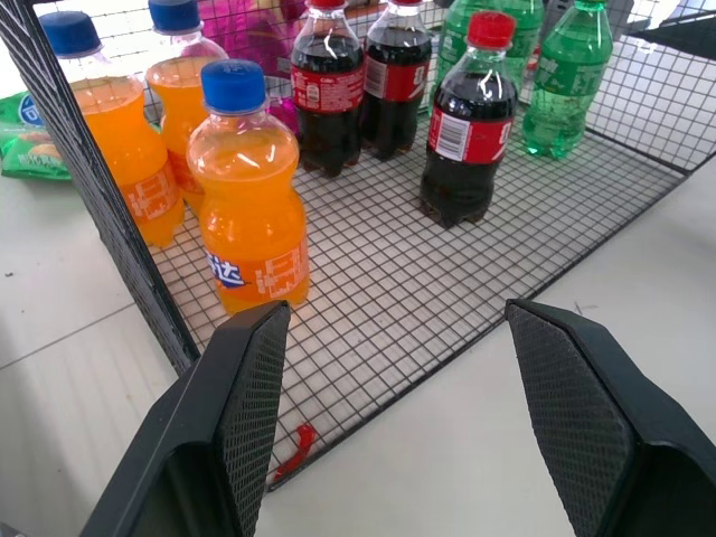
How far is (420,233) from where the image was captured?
1.206 feet

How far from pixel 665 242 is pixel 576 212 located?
74mm

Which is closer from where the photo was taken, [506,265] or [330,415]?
[330,415]

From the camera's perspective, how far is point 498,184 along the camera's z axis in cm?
42.2

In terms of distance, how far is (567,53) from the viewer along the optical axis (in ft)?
1.255

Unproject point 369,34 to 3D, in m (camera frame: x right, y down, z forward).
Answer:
(0.012, -0.207, 0.370)

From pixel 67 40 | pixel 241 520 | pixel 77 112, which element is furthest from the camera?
pixel 67 40

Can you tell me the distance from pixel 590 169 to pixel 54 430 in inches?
19.57

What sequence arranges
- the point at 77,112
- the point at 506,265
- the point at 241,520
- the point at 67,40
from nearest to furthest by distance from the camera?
1. the point at 241,520
2. the point at 77,112
3. the point at 67,40
4. the point at 506,265

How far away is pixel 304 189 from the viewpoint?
0.405 metres

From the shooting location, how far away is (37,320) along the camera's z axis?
302mm

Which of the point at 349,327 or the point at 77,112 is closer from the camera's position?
the point at 77,112

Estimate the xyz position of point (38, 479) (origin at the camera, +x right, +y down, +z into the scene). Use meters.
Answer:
(-0.163, 0.105, 0.223)

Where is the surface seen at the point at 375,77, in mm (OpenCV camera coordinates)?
(17, -173, 380)

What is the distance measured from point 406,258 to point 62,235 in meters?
0.284

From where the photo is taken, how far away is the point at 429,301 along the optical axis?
31.3 cm

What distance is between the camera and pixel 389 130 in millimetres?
418

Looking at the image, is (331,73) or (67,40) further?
(331,73)

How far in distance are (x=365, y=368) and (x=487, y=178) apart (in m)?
0.177

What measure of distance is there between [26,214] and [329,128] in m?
0.274

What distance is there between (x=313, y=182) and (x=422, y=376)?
22.3 centimetres

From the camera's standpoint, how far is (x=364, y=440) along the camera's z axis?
0.787 feet

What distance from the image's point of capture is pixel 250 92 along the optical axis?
20.2 centimetres
